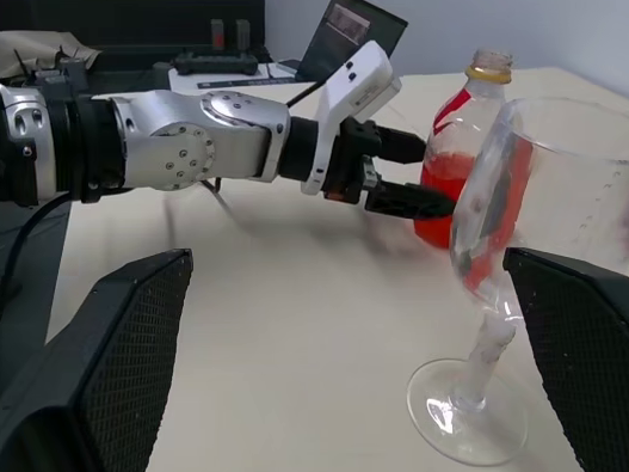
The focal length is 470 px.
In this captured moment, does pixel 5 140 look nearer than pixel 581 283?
No

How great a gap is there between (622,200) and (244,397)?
208mm

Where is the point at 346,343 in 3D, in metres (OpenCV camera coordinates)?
(0.020, 0.068, 0.306)

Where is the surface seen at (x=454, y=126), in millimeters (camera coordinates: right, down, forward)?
(99, -79, 338)

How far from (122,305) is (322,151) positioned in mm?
270

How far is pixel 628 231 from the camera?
170 mm

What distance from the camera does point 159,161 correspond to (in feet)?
0.980

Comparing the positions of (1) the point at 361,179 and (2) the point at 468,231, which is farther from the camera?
(1) the point at 361,179

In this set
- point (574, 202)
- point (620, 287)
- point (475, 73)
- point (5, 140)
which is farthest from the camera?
point (475, 73)

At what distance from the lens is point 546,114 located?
7.55 inches

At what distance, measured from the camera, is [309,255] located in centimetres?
37.1

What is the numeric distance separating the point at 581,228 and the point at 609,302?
0.352 ft

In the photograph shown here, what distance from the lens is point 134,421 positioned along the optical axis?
7.1 centimetres

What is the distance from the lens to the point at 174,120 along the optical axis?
0.950 ft

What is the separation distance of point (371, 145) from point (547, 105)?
156mm

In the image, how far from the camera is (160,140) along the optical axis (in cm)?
29.0

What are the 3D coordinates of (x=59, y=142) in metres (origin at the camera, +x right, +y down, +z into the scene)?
(-0.149, -0.054, 0.267)

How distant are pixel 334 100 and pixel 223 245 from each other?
14.3cm

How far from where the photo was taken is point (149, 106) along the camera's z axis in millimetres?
293

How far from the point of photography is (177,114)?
0.965 ft

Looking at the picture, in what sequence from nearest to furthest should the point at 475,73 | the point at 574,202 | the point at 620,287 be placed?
the point at 620,287
the point at 574,202
the point at 475,73

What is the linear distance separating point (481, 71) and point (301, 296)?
0.206 m

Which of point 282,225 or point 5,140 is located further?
point 282,225
